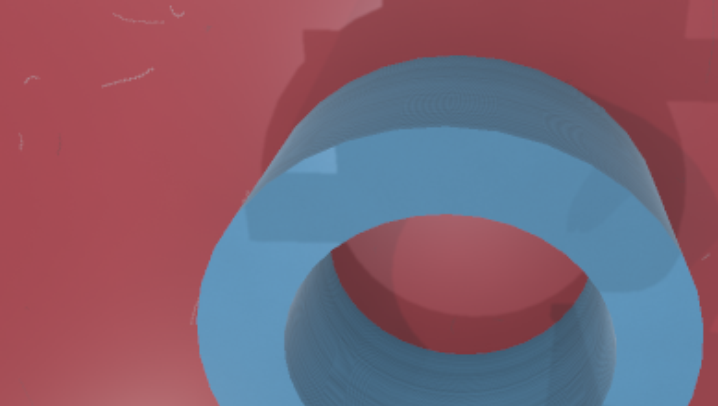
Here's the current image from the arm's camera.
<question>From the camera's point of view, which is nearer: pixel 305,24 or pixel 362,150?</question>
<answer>Pixel 362,150</answer>
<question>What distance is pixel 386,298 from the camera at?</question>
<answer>22 cm</answer>
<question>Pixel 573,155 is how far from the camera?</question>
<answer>14 cm</answer>
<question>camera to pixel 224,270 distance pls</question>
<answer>17 cm</answer>
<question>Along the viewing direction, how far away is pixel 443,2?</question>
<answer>18 cm</answer>
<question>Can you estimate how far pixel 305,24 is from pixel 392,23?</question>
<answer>2 cm</answer>
